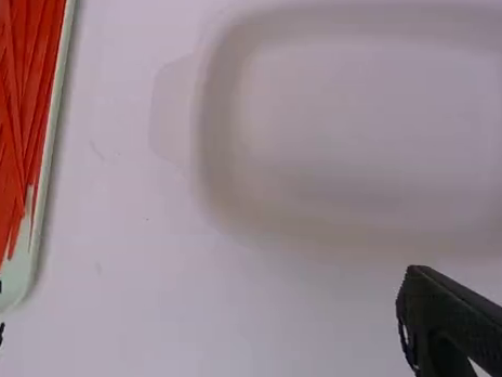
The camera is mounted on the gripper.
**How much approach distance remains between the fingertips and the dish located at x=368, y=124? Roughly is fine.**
Approximately 16 centimetres.

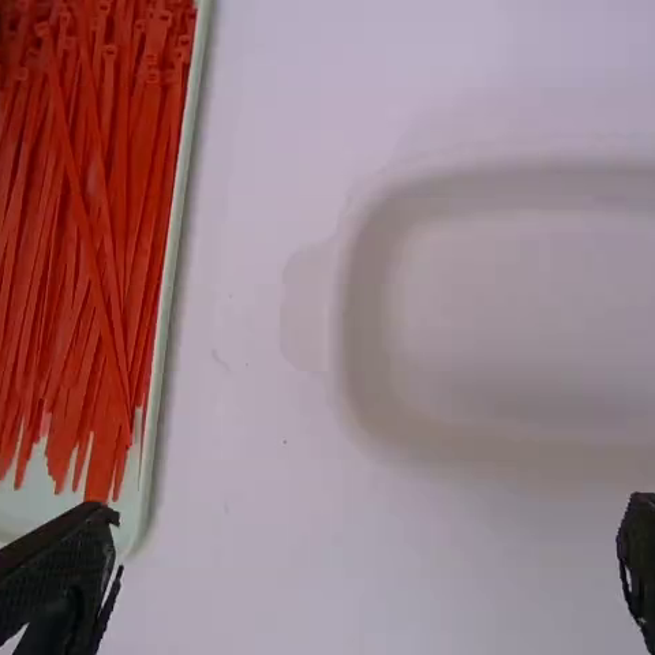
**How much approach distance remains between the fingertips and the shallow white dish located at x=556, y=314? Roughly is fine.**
Approximately 16 centimetres.

